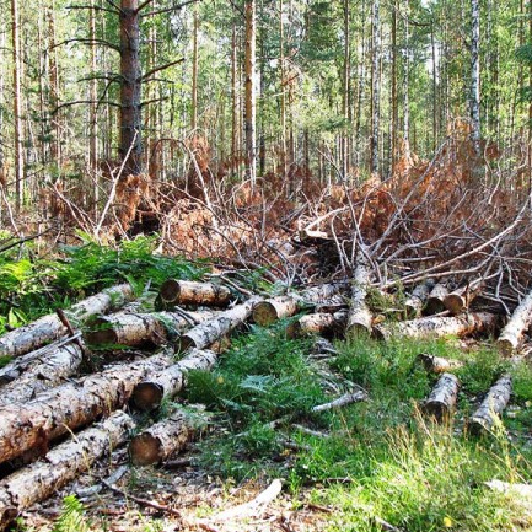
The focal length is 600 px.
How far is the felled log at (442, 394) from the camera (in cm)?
452.3
